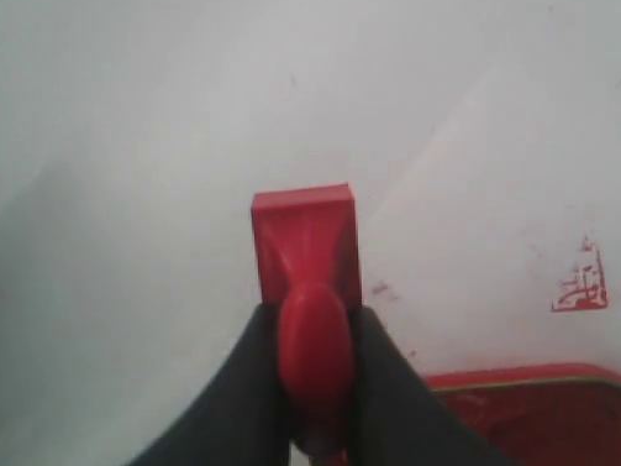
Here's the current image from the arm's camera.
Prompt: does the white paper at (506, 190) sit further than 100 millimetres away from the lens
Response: yes

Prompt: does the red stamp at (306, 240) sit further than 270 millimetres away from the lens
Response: no

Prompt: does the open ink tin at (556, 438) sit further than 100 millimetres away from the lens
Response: yes

